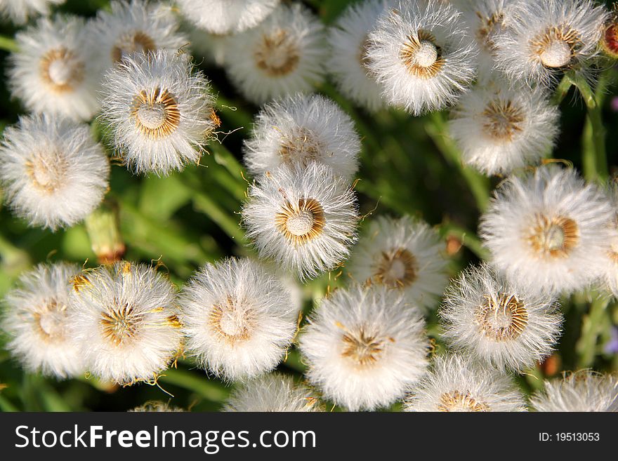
How much jaw opening does the sunlit white fluff near <547, 230> require?
Side to side, the width of the sunlit white fluff near <547, 230> is about 3.5 cm.
I'm curious how wide the thin green stalk near <456, 160> is.
To fit around the thin green stalk near <456, 160>, the fingers should spread 0.4 cm.
What's the actual width across the brown seed head center near <501, 317>?
From the image, the width of the brown seed head center near <501, 317> is estimated at 1.6 cm.
